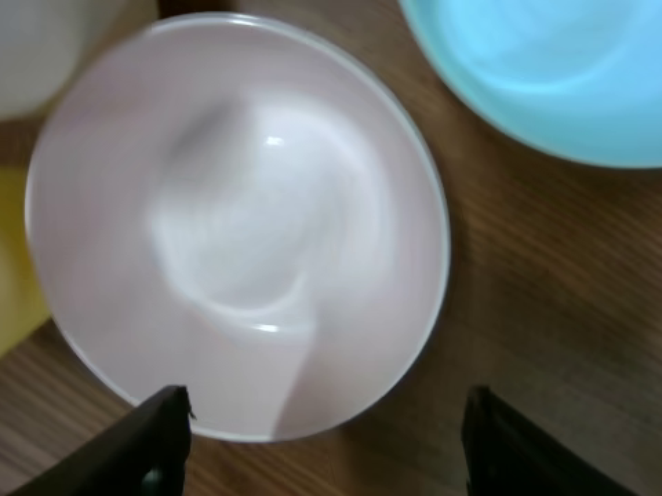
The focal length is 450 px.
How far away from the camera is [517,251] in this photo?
15.8 centimetres

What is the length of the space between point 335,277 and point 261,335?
38 millimetres

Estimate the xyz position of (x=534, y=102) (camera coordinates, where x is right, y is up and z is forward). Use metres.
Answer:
(0.065, 0.046, 0.142)

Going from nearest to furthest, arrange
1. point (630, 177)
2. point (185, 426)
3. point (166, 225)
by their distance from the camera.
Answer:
point (185, 426) → point (630, 177) → point (166, 225)

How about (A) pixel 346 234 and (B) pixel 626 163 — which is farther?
(A) pixel 346 234

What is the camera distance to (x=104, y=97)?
0.417 feet

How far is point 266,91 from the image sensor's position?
0.15 metres

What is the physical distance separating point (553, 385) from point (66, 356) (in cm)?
20.3

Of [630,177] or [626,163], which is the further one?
[630,177]

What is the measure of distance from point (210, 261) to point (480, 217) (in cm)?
10.2

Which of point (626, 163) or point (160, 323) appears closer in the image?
point (626, 163)

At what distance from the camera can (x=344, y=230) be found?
0.16 m

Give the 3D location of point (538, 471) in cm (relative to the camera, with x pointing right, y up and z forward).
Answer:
(2.9, -3.1, 6.2)

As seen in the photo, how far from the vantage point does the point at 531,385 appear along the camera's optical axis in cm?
17.0

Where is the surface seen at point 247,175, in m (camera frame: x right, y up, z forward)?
(-0.031, 0.026, 0.164)

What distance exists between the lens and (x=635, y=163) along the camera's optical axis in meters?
0.10

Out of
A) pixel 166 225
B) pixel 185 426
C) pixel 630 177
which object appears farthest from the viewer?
pixel 166 225

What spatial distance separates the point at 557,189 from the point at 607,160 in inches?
2.03

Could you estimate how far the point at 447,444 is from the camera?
18.1cm

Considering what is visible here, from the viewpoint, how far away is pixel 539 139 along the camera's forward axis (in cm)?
10.6

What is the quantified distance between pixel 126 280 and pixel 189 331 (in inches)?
1.16

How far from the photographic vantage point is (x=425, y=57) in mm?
145

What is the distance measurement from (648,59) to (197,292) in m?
0.17
